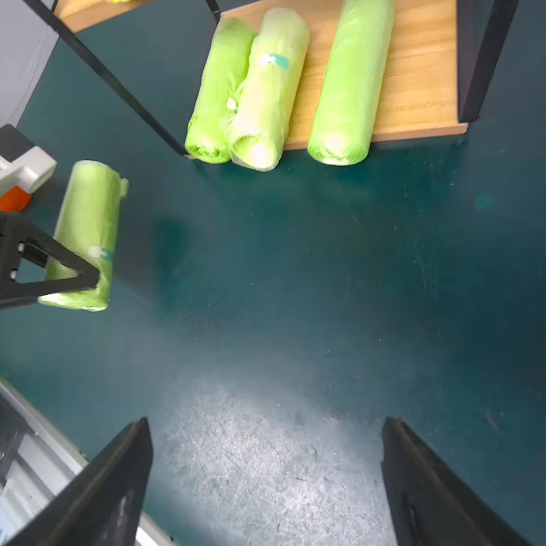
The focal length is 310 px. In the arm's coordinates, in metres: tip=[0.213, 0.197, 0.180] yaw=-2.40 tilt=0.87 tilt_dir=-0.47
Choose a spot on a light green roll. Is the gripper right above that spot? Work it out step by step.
Light green roll: at (85, 232)
Going straight down, the gripper lands at: (344, 408)
Error right in the image: about -0.224 m
Error up in the image: about 0.146 m
Image right, in the arm's axes = (cos(yaw), sin(yaw)) = (cos(-2.40), sin(-2.40)) = (-0.737, -0.675)
Image up, in the arm's axes = (-sin(yaw), cos(yaw)) = (0.675, -0.737)
Move = error right * image right + error up * image up = -0.224 * (-0.737, -0.675) + 0.146 * (0.675, -0.737) = (0.264, 0.044) m
New position = tip + move = (0.213, 0.197) + (0.264, 0.044) = (0.477, 0.241) m
Length of the move = sqrt(0.264^2 + 0.044^2) = 0.268 m
Lined up (within 0.02 m)? 0.268 >= 0.02, so no
